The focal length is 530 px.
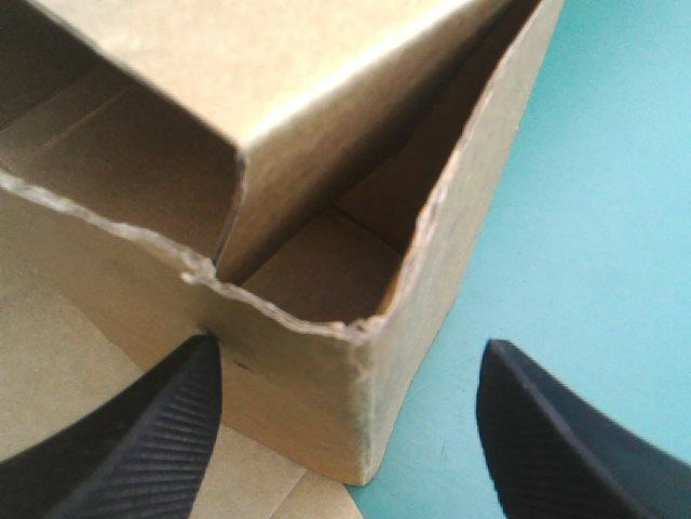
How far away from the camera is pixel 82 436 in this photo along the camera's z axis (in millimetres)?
78

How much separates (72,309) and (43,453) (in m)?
0.222

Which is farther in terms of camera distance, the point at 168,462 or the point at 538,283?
the point at 538,283

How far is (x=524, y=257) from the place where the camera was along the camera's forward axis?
28.8cm

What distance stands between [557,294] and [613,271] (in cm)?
3.4

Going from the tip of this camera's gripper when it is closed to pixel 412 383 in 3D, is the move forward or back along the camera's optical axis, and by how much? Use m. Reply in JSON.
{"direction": "forward", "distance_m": 0.133}

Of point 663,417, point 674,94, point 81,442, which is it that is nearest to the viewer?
point 81,442

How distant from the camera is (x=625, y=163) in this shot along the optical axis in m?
0.318

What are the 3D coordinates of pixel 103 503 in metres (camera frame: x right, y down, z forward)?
(-0.030, 0.033, 0.066)

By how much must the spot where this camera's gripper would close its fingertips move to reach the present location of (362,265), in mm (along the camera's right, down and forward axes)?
(8, -16, 153)

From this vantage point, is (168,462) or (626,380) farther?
(626,380)

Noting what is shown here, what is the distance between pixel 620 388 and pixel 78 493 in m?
0.252

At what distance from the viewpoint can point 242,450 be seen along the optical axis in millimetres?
238

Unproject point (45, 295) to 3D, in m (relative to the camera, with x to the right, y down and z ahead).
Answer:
(-0.153, 0.031, 0.277)

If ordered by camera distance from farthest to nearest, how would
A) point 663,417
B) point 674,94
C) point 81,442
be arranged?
point 674,94 → point 663,417 → point 81,442

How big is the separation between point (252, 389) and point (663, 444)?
0.195 m

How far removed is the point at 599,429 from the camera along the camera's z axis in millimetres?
83

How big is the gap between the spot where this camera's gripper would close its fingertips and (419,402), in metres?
0.141

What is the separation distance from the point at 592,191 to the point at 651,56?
0.414 feet

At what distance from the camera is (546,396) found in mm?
93

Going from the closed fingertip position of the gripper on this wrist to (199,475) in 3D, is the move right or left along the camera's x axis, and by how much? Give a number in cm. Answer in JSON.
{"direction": "left", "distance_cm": 3.0}

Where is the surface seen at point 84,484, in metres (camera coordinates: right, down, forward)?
(-0.031, 0.030, 0.065)

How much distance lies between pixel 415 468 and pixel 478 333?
0.072 metres

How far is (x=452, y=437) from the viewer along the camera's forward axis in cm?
24.3

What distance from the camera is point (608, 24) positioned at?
379 millimetres

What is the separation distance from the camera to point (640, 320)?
269 millimetres
